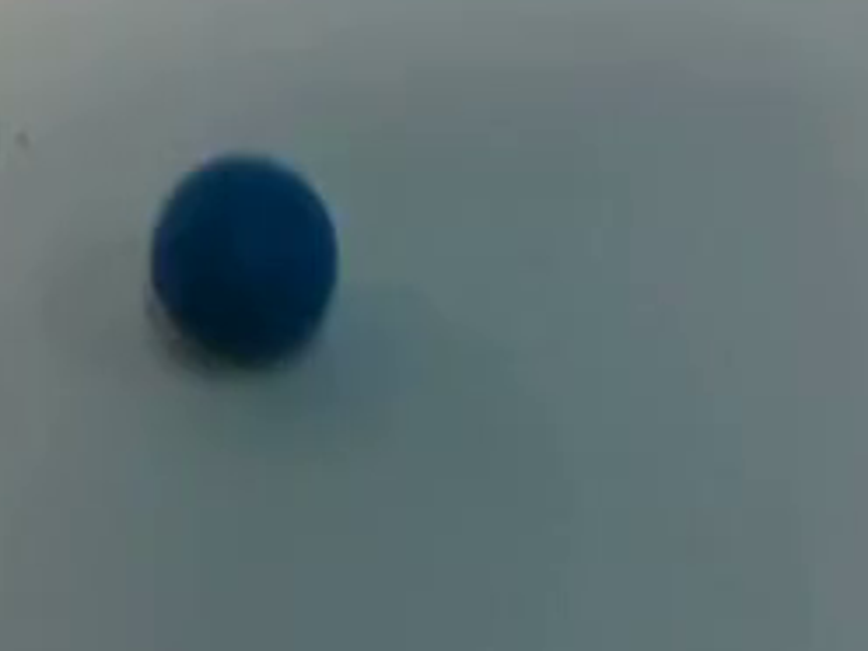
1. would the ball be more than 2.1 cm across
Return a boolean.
true
